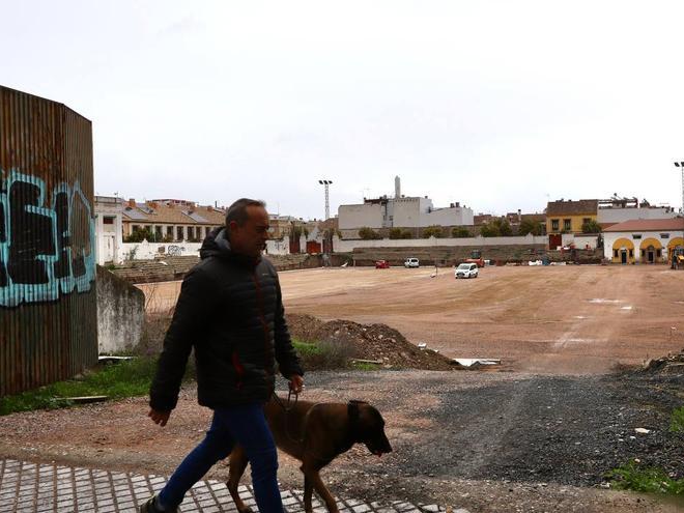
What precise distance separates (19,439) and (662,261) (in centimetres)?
7987

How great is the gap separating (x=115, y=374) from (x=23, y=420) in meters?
2.66

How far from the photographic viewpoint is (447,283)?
163 feet

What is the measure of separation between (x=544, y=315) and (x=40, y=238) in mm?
22829

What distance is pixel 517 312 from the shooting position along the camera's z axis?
2966 centimetres

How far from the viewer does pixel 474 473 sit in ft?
17.0

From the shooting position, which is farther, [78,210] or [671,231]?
[671,231]

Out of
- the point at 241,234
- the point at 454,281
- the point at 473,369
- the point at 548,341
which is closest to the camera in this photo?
the point at 241,234

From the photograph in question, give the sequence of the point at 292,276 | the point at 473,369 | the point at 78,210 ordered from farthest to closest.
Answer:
the point at 292,276
the point at 473,369
the point at 78,210

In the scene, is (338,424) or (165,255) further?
(165,255)

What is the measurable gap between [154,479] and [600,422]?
13.4 ft

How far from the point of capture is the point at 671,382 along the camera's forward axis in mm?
9803

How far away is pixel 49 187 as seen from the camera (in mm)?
9145

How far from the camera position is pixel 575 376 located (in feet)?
37.3

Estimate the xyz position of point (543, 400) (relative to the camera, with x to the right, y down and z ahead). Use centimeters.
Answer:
(235, 168, 815)

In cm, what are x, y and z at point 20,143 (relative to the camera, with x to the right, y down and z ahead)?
(-388, -136, 857)

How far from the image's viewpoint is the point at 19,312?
832cm

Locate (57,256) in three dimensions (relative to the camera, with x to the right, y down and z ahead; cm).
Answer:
(-371, 0, 924)

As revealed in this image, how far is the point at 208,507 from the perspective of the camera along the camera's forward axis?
454 centimetres

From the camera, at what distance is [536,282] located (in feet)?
159

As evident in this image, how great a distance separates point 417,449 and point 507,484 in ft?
4.27

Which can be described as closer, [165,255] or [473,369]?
[473,369]

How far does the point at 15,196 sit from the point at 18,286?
1071mm
